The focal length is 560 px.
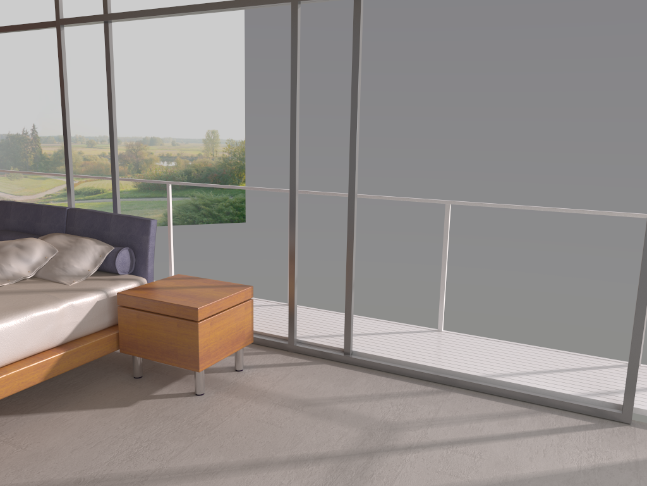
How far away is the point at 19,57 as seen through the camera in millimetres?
20617

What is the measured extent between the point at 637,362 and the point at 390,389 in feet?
4.53

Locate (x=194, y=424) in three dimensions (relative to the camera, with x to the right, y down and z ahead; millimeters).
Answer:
(-689, 973, 3002)

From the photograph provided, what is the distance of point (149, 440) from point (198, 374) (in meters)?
0.54

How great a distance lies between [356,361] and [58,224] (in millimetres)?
2491

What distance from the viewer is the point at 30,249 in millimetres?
3770

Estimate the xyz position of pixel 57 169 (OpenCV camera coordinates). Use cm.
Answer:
(-1034, -286, 2176)

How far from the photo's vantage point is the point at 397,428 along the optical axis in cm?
301

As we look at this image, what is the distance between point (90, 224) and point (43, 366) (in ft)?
4.46

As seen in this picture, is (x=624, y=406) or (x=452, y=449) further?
(x=624, y=406)

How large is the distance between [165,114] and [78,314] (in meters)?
21.1

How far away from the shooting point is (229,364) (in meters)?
3.81

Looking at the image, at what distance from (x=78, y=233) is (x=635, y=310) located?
147 inches

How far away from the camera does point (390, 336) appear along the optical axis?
4.17 meters

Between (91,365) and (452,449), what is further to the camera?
(91,365)

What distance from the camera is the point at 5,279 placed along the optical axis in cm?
359

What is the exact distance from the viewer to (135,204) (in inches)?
913

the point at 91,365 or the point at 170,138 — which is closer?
the point at 91,365

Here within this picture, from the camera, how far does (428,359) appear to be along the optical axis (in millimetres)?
3758

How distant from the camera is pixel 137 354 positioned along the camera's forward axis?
3.44m

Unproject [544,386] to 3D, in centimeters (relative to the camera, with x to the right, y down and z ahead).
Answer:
(134, 87, 338)

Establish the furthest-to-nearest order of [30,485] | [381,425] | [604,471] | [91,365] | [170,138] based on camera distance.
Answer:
[170,138] > [91,365] > [381,425] > [604,471] > [30,485]

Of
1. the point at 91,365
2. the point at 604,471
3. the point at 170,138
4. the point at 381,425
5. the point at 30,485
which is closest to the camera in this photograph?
the point at 30,485
